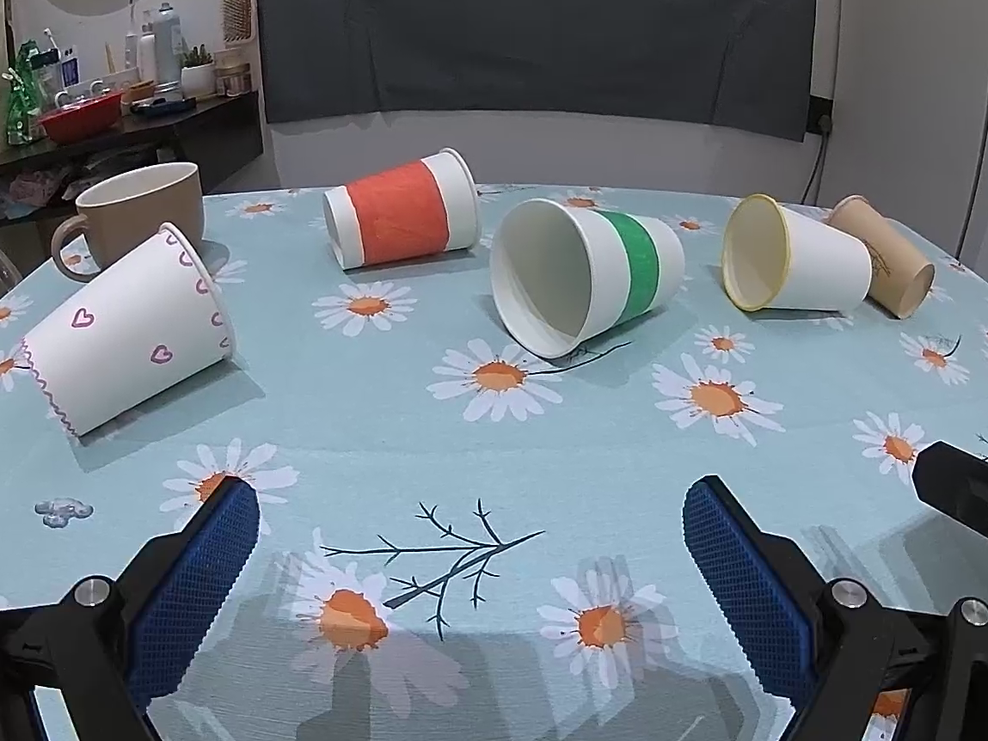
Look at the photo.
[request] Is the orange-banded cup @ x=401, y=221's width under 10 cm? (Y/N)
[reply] Y
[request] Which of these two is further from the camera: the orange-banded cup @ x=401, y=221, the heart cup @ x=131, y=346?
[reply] orange-banded cup
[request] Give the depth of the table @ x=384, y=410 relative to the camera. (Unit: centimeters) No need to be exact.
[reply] 22
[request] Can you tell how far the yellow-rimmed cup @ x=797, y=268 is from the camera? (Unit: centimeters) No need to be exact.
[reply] 26
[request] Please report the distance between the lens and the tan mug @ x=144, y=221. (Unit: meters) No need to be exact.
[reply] 0.30
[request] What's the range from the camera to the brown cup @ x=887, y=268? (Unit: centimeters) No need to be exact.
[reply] 29
